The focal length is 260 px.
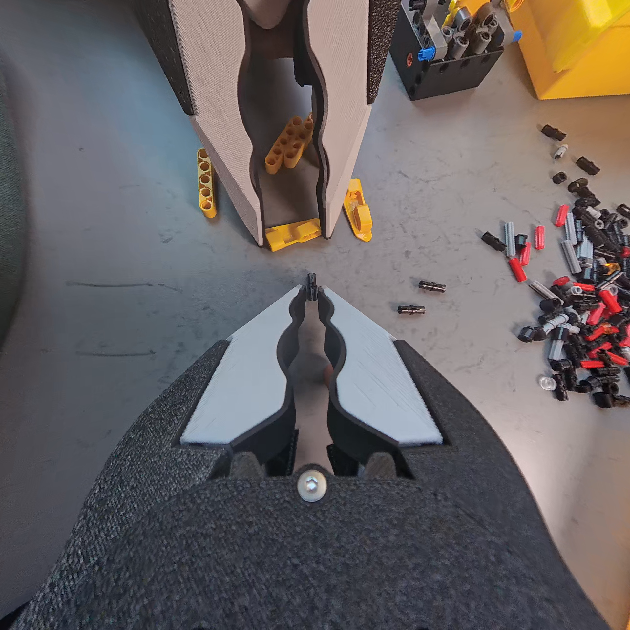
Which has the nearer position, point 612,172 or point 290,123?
point 290,123

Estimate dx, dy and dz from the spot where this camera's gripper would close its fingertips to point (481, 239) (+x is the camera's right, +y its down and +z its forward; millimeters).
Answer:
(112, -36, 25)

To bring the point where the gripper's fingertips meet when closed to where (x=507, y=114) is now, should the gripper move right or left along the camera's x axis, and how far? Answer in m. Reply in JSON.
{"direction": "right", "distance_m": 0.143}

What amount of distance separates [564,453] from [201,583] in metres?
0.212

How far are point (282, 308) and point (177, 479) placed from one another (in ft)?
0.228

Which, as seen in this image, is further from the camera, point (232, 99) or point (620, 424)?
point (620, 424)

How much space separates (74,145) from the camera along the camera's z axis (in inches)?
5.98

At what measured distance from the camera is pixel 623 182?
200 mm

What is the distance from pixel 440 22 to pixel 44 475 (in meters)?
0.338

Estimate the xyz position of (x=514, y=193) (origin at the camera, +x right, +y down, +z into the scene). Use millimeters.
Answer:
(141, -85, 186)

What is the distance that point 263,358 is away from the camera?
8.7cm

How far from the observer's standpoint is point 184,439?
0.064m

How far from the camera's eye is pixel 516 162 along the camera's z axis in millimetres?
190

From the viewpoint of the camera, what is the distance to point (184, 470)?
0.058 meters

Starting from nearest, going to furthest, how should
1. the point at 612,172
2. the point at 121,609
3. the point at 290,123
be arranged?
the point at 121,609 < the point at 290,123 < the point at 612,172

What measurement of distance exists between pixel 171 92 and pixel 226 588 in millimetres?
232

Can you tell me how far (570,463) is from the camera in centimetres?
16.1

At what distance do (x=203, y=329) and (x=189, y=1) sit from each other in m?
0.130

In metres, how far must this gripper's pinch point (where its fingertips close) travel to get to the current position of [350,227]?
0.048

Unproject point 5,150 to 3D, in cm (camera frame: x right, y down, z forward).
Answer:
(-17.1, -9.1, 14.6)

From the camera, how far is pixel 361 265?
0.164 meters

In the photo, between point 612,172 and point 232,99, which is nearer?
point 232,99

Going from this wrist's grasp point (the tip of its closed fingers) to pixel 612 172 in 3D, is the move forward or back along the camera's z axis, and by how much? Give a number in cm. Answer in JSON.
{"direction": "forward", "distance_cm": 4.7}

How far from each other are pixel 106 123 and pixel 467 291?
0.243 metres

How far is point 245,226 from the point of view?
158 mm

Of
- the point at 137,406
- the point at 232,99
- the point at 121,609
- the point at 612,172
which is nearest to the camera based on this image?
the point at 121,609

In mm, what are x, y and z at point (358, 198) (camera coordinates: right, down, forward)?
(28, -74, 168)
